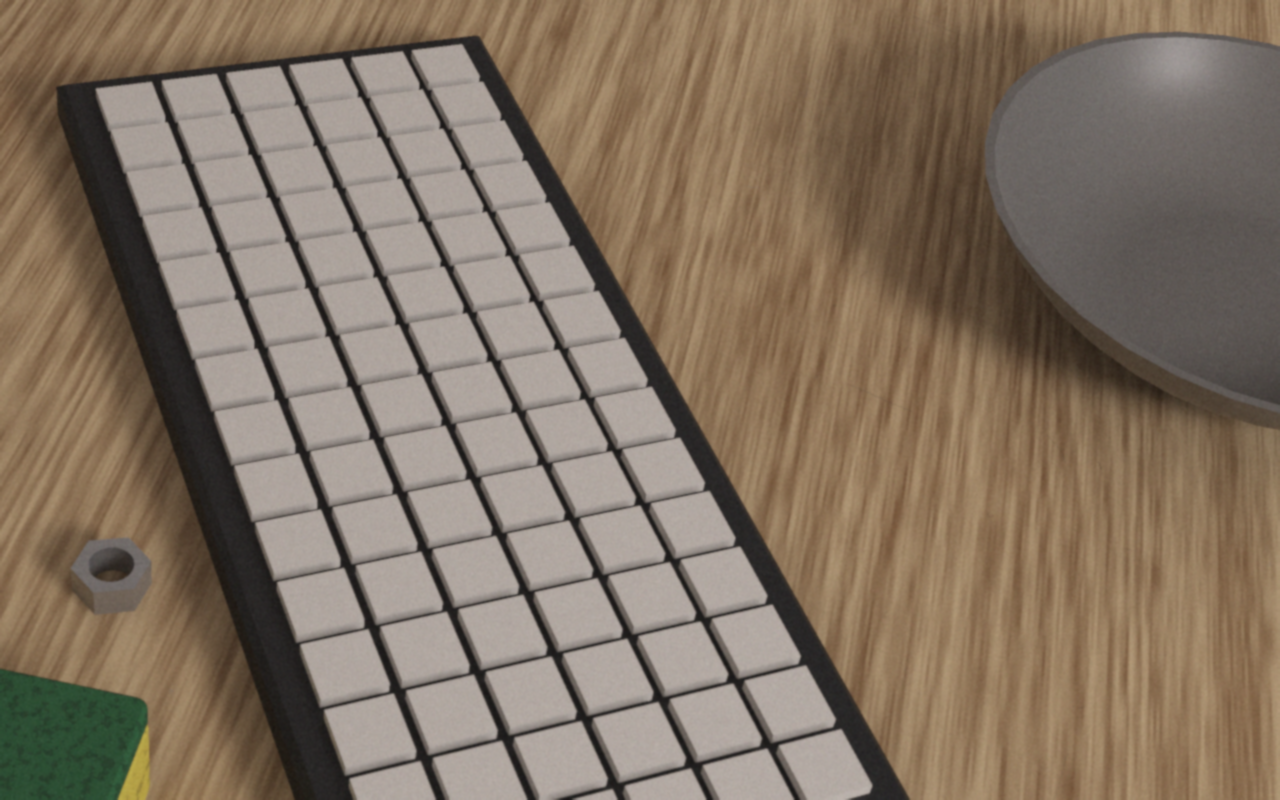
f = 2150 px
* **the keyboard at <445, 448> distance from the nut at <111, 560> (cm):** 8.5
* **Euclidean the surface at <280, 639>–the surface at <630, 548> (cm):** 8.8
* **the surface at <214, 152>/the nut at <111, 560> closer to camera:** nut at <111, 560>
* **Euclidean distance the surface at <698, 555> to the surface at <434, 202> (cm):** 14.0
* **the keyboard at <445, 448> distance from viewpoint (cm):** 53.6
